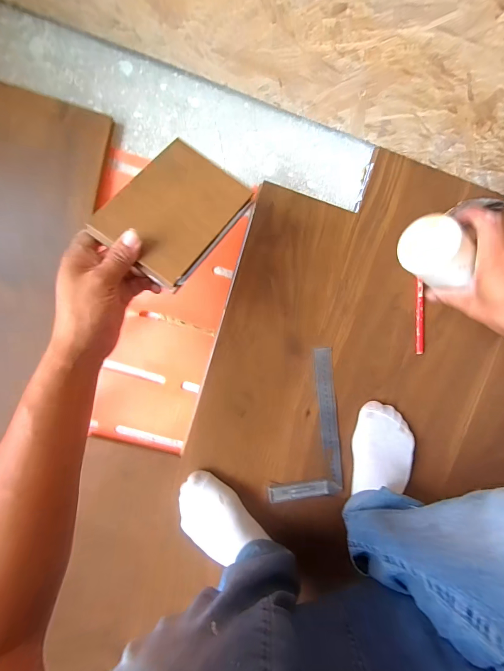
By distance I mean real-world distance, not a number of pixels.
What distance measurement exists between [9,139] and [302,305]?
452mm

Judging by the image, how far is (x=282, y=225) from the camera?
1.573 feet

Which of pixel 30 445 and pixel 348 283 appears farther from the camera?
pixel 348 283

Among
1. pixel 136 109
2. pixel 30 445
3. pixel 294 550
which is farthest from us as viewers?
pixel 294 550

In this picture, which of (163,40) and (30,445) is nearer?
(30,445)

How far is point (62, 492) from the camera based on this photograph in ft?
0.944

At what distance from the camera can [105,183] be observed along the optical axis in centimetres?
46.6

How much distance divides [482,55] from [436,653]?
1.716ft

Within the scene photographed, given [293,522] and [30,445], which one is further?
[293,522]

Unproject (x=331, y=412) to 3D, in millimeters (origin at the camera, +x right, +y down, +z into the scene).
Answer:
(131, 126, 528)

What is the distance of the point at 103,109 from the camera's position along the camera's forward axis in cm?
45.3

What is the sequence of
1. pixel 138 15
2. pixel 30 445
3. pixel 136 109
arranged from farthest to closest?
1. pixel 136 109
2. pixel 138 15
3. pixel 30 445

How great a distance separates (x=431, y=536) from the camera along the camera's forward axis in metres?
0.306

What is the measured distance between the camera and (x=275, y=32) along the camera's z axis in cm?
33.9

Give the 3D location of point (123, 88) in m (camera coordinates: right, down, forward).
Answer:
(-0.181, -0.350, 0.455)

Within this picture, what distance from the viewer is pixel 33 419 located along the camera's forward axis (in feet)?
0.887

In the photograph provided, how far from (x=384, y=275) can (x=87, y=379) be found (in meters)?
0.444

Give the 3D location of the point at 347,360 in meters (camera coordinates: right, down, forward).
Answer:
(0.155, 0.040, 0.519)

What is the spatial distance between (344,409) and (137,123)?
0.537m

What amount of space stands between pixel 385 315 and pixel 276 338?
182 mm

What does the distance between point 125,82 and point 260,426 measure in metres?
0.548

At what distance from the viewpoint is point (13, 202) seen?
432mm

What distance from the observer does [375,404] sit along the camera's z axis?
1.687 ft
